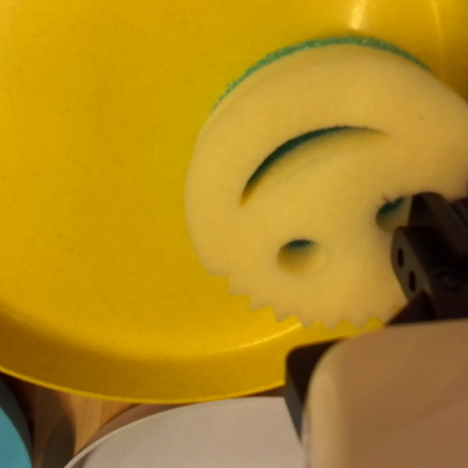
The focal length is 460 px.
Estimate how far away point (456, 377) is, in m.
0.069
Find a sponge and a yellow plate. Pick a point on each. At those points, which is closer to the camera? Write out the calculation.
Sponge: pixel (316, 195), depth ≈ 14.8 cm
Yellow plate: pixel (61, 191), depth ≈ 18.5 cm
Depths: 14.8 < 18.5
Closer: sponge
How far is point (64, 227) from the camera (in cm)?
19.4
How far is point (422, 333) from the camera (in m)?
0.077
